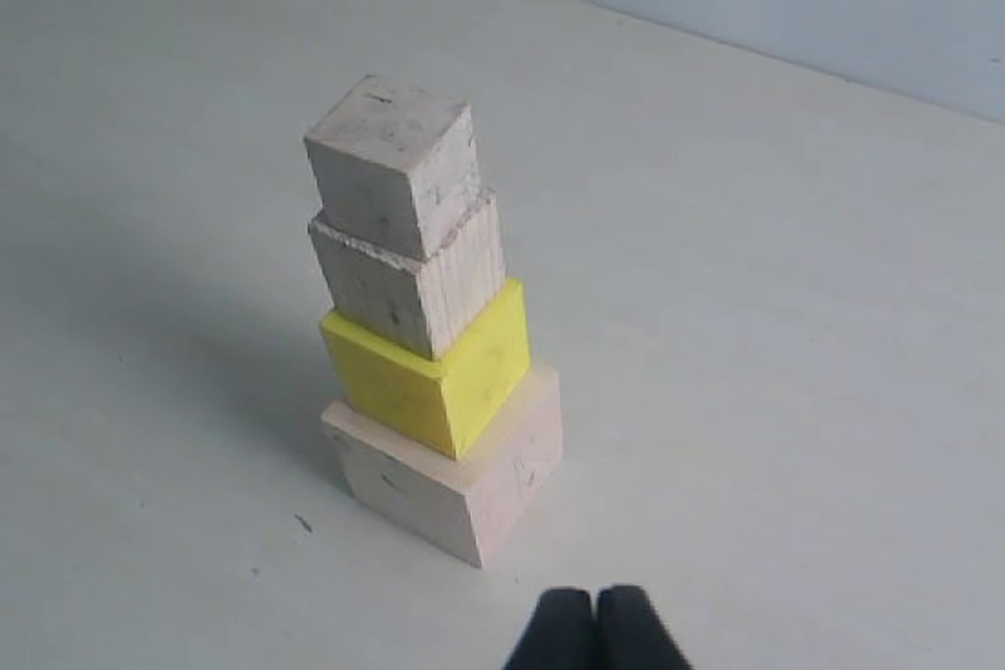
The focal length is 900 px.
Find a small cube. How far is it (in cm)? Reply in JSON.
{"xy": [392, 151], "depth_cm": 28.9}
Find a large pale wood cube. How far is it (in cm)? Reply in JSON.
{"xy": [416, 302], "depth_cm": 32.4}
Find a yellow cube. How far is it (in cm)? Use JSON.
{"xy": [442, 401], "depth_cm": 35.9}
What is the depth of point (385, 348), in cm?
35.6
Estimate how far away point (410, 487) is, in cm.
41.8
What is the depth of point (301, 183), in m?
0.624
